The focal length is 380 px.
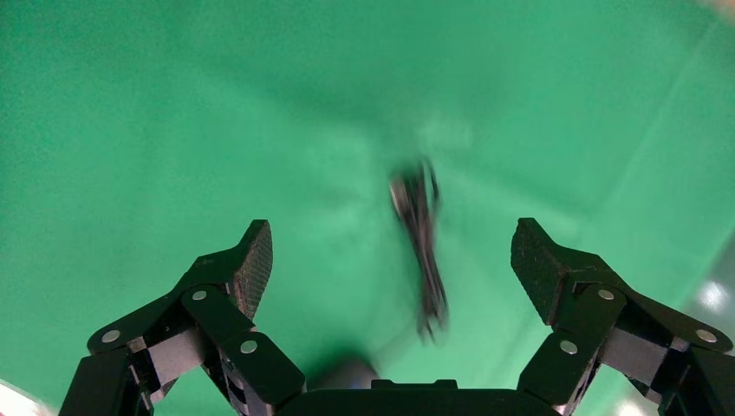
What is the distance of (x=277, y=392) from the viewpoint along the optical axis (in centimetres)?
7.0

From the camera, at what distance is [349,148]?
0.857ft

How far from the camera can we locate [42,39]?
0.660 feet

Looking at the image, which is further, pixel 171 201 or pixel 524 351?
pixel 524 351

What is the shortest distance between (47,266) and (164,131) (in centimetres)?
11.7

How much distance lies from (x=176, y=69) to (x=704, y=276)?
489 mm

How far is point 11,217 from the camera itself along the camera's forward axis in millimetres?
226

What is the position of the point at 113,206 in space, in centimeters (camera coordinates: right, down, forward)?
(-16.2, -0.3, 23.7)

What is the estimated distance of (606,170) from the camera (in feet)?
1.011

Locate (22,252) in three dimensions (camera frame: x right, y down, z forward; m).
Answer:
(-0.217, 0.025, 0.233)

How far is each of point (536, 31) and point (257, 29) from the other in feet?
0.618

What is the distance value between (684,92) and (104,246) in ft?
1.452

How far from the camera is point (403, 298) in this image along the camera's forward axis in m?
0.307

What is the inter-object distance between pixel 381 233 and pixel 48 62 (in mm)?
224

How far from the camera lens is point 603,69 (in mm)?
280

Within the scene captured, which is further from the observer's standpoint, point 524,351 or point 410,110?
point 524,351

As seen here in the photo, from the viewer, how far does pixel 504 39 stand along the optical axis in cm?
25.9

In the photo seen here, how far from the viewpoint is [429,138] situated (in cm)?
27.1

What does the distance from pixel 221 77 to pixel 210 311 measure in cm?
17.9

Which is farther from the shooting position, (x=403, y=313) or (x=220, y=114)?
(x=403, y=313)

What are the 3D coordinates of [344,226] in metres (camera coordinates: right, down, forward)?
(-0.019, 0.011, 0.279)
